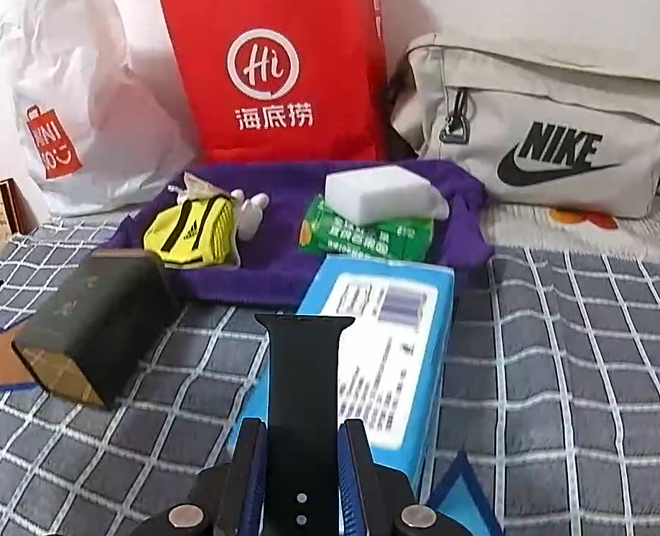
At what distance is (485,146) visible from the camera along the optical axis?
437mm

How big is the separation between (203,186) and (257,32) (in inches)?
7.51

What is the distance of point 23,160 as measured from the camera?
2.455ft

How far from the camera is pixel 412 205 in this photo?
375mm

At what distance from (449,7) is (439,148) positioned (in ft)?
0.68

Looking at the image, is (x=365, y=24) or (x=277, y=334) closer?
(x=277, y=334)

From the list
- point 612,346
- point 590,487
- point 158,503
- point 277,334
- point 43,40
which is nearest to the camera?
point 277,334

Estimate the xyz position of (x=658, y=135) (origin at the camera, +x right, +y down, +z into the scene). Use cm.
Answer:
(36.6, -15.9, 37.6)

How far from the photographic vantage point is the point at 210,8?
0.43 meters

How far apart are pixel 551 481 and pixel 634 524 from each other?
0.06 metres

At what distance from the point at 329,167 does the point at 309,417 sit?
1.332 feet

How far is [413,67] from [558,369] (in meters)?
0.35

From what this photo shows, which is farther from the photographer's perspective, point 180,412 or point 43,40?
point 43,40

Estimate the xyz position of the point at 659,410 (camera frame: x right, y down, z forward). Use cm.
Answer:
(22.3, 8.6, 22.4)

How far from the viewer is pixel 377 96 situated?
0.48m

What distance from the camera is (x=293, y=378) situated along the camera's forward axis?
131 millimetres

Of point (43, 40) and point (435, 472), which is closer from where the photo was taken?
point (435, 472)

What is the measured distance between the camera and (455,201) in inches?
16.02

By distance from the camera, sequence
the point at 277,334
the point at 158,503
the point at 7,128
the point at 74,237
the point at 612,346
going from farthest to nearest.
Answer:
1. the point at 7,128
2. the point at 74,237
3. the point at 612,346
4. the point at 158,503
5. the point at 277,334

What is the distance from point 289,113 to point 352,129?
7.5 centimetres

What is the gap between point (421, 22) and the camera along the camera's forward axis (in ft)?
1.65

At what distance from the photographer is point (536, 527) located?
18.5 centimetres

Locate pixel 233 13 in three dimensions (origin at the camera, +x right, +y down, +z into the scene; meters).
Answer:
(-0.101, -0.288, 0.427)
